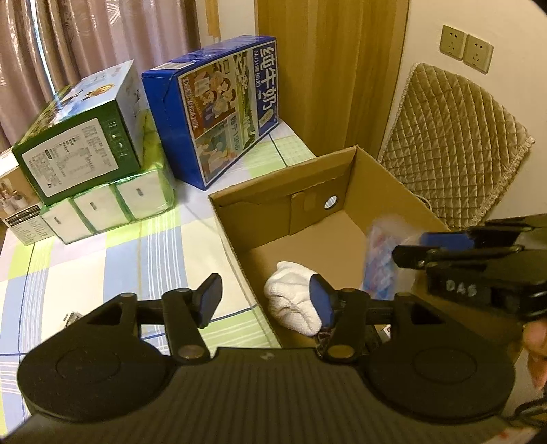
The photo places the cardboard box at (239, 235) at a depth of 0.344 meters.
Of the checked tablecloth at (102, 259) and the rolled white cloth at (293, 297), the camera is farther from the checked tablecloth.
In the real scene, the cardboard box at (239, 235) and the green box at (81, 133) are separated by 0.273 meters, point to point.
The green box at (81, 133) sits 0.277 meters from the camera.
